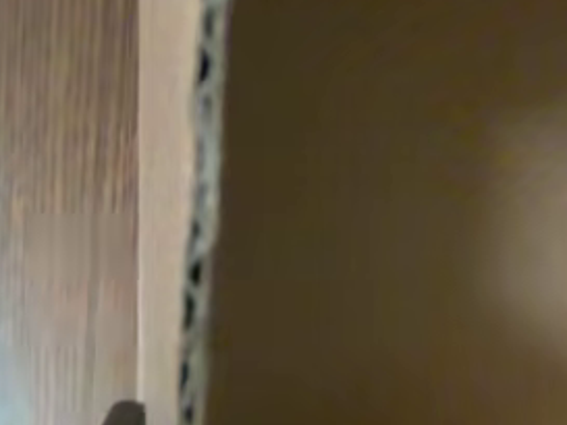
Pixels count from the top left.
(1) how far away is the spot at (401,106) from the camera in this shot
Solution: 162 mm from the camera.
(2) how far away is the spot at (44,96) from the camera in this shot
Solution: 152 mm from the camera.
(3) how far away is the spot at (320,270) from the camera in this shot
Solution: 169 mm from the camera.
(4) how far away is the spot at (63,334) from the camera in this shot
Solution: 166 mm from the camera.
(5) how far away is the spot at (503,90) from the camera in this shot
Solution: 164 mm from the camera.
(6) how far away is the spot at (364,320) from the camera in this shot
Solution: 173 mm from the camera.
